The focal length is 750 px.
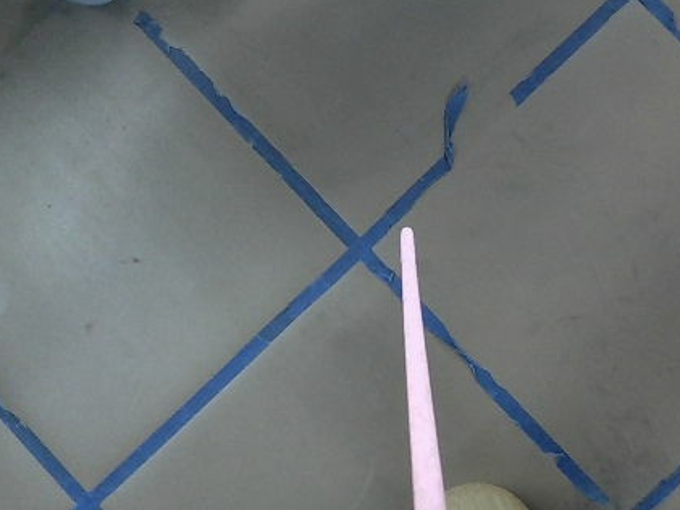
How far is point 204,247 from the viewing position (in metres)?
0.486

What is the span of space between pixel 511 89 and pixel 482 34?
1.56 inches

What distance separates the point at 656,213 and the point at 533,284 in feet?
0.288

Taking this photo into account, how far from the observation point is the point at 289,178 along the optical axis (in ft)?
1.585

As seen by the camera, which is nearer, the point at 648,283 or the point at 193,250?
the point at 648,283

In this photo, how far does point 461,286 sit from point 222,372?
161 mm

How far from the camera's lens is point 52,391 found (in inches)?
19.25

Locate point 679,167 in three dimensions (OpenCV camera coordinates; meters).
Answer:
(0.211, -0.055, 0.457)

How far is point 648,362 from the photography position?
449 mm

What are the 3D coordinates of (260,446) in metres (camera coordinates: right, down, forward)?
(-0.050, 0.121, 0.471)

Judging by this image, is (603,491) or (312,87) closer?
(603,491)

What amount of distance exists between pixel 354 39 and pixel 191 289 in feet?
0.627

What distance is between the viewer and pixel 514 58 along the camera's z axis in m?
0.473

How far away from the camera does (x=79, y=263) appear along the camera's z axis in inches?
19.44

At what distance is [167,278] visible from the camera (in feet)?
1.597

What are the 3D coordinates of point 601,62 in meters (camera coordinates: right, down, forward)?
(0.164, -0.121, 0.467)

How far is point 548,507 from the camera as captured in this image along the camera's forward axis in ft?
1.473

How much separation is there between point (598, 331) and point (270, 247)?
0.213 meters

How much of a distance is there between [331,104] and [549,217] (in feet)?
0.511

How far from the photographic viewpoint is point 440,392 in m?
0.462
